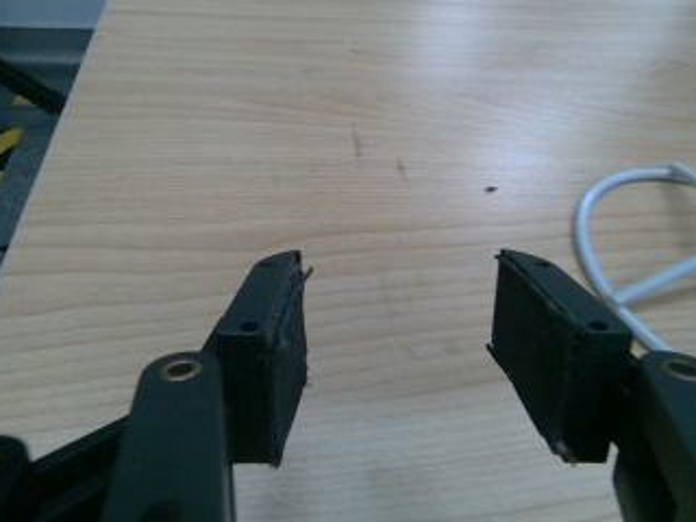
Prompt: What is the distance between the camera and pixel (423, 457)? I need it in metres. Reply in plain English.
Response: Depth: 0.154 m.

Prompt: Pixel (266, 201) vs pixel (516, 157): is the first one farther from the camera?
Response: no

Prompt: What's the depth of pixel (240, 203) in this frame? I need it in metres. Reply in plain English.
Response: Looks like 0.221 m.

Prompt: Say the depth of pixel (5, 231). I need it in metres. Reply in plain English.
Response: 1.125 m or so.

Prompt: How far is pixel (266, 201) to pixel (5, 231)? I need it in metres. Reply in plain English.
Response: It's about 1.193 m.

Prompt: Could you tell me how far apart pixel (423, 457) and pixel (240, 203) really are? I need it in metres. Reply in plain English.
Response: Around 0.136 m, point to point.

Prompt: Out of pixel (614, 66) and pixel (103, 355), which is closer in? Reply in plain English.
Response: It's pixel (103, 355).

